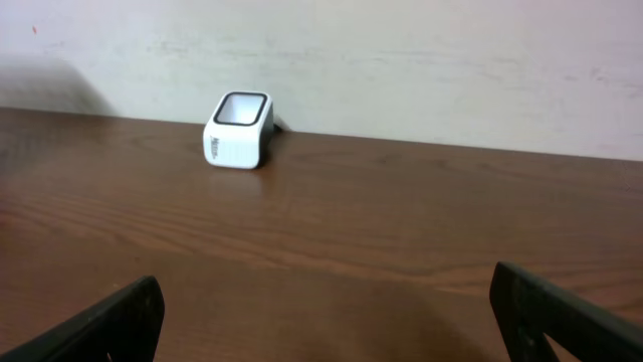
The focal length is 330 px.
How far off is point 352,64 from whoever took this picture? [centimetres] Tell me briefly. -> From the lens, point 352,64 is about 56.1 cm away.
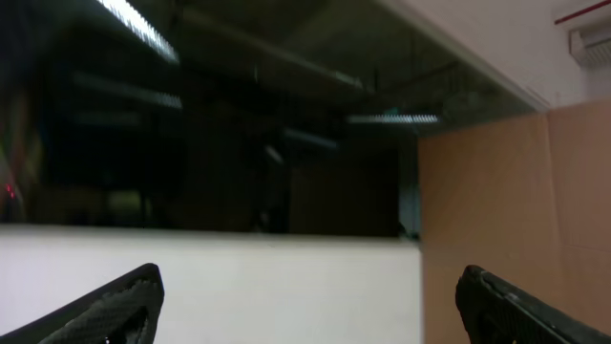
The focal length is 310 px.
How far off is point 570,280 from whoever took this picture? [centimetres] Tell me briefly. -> From the lens, point 570,280 is about 81.3 cm away.
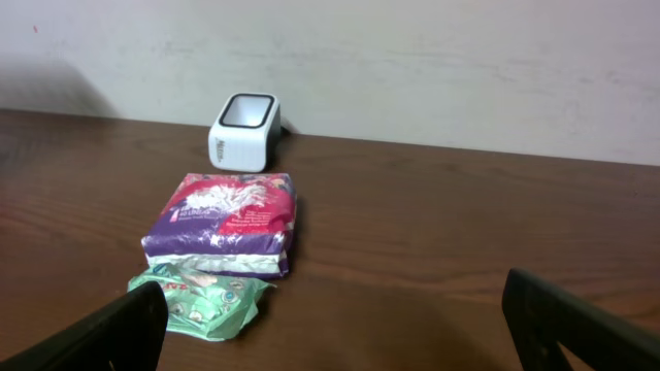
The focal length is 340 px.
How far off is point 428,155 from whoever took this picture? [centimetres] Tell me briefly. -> From the lens, point 428,155 is about 57.1 cm away.
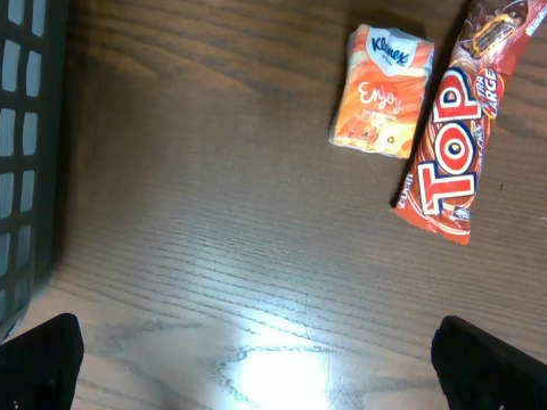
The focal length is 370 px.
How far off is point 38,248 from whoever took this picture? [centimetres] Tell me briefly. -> From the lens, point 38,248 is about 26.0 cm away.
